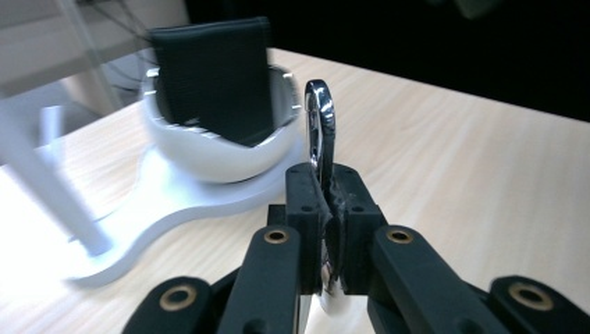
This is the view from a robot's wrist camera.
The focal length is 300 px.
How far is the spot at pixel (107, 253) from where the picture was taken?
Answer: 227 millimeters
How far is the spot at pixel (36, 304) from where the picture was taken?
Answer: 214 millimeters
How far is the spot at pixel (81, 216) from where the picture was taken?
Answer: 207 millimeters
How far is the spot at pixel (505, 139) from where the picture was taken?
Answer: 333 millimeters
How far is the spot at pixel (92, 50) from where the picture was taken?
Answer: 1296 millimeters
